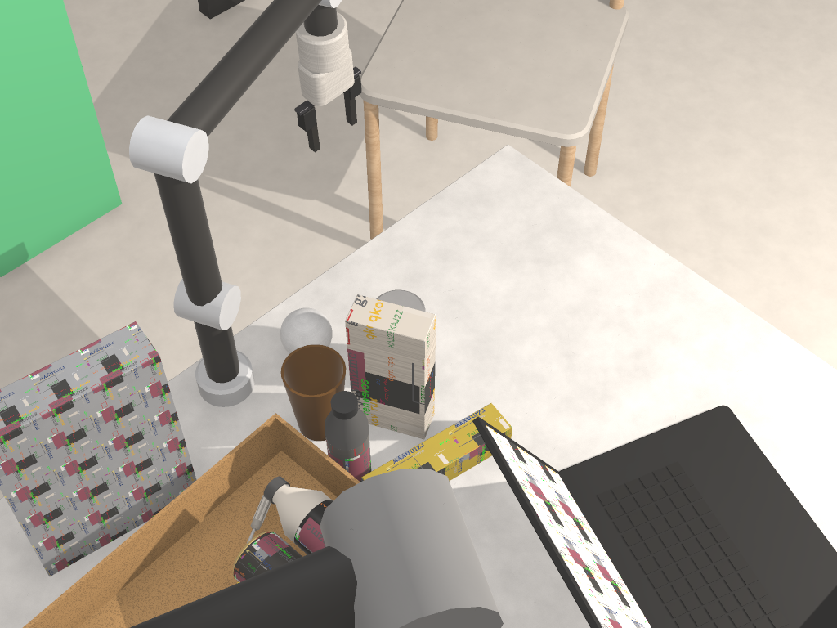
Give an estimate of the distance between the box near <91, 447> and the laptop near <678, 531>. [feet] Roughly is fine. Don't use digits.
two feet
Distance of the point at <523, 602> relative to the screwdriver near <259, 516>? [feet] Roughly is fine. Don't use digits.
one foot
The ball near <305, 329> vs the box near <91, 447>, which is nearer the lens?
the box
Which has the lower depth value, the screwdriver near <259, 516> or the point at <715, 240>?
the screwdriver near <259, 516>
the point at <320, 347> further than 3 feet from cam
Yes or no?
yes
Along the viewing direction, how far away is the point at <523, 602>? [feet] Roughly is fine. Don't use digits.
four feet
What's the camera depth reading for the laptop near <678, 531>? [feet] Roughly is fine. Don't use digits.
four feet
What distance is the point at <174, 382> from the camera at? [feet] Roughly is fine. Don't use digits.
five feet
